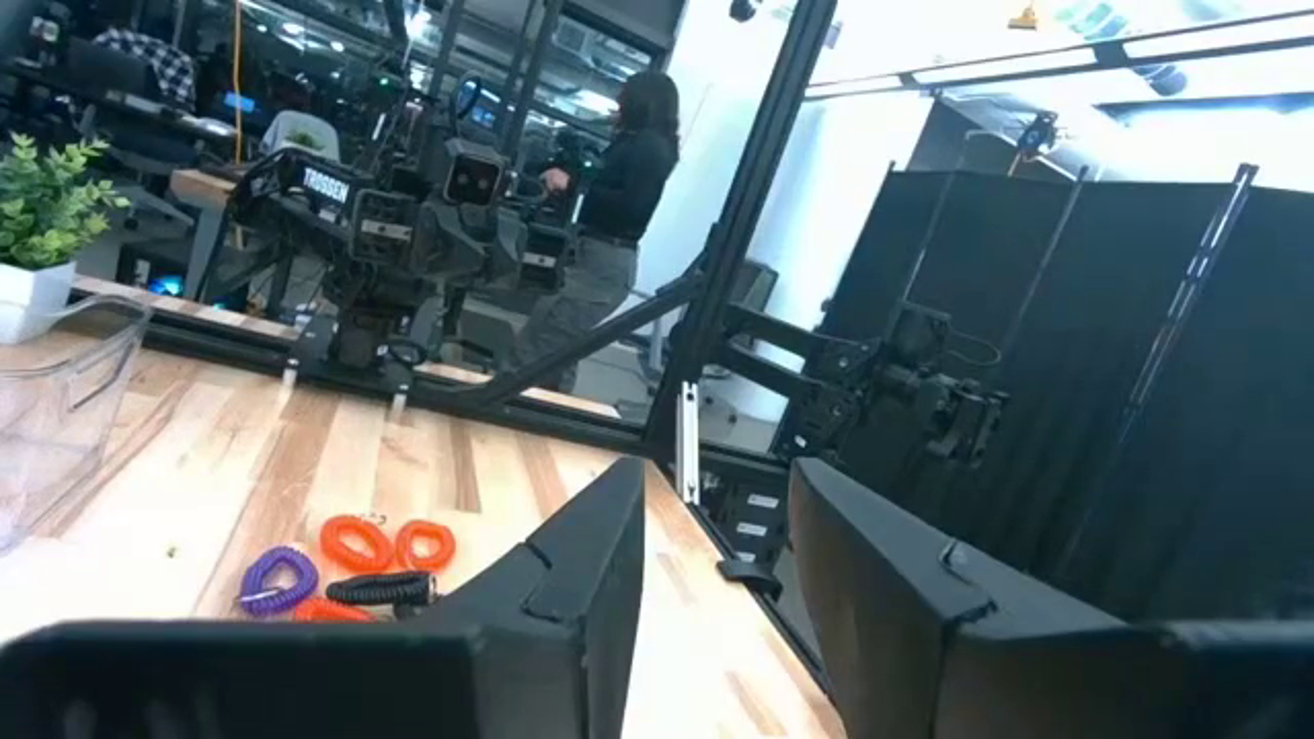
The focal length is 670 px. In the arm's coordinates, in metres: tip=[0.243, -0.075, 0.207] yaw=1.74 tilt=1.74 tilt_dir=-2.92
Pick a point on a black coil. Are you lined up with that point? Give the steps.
Black coil: at (403, 588)
Going straight down, the gripper lands: below the image
Error right in the image: about -0.115 m
Error up in the image: about 0.281 m
Image right, in the arm's axes = (cos(yaw), sin(yaw)) = (cos(1.74), sin(1.74)) = (-0.168, 0.986)
Image up, in the arm's axes = (-sin(yaw), cos(yaw)) = (-0.986, -0.168)
Move = error right * image right + error up * image up = -0.115 * (-0.168, 0.986) + 0.281 * (-0.986, -0.168) = (-0.258, -0.161) m
New position = tip + move = (0.243, -0.075) + (-0.258, -0.161) = (-0.015, -0.236) m
Length of the move = sqrt((-0.258)^2 + (-0.161)^2) = 0.304 m
Lined up (within 0.02 m)? 0.304 >= 0.02, so no
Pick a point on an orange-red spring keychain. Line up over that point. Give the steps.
Orange-red spring keychain: at (362, 563)
Going straight down, the gripper lands: below the image
Error right in the image: about -0.150 m
Error up in the image: about 0.303 m
Image right, in the arm's axes = (cos(yaw), sin(yaw)) = (cos(1.74), sin(1.74)) = (-0.168, 0.986)
Image up, in the arm's axes = (-sin(yaw), cos(yaw)) = (-0.986, -0.168)
Move = error right * image right + error up * image up = -0.150 * (-0.168, 0.986) + 0.303 * (-0.986, -0.168) = (-0.274, -0.199) m
New position = tip + move = (0.243, -0.075) + (-0.274, -0.199) = (-0.031, -0.274) m
Length of the move = sqrt((-0.274)^2 + (-0.199)^2) = 0.339 m
Lined up already (within 0.02 m)? 0.339 >= 0.02, so no
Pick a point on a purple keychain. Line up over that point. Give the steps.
Purple keychain: at (261, 602)
Going straight down, the gripper lands: below the image
Error right in the image: about -0.180 m
Error up in the image: about 0.241 m
Image right, in the arm's axes = (cos(yaw), sin(yaw)) = (cos(1.74), sin(1.74)) = (-0.168, 0.986)
Image up, in the arm's axes = (-sin(yaw), cos(yaw)) = (-0.986, -0.168)
Move = error right * image right + error up * image up = -0.180 * (-0.168, 0.986) + 0.241 * (-0.986, -0.168) = (-0.207, -0.218) m
New position = tip + move = (0.243, -0.075) + (-0.207, -0.218) = (0.036, -0.293) m
Length of the move = sqrt((-0.207)^2 + (-0.218)^2) = 0.301 m
Lined up already (within 0.02 m)? 0.301 >= 0.02, so no
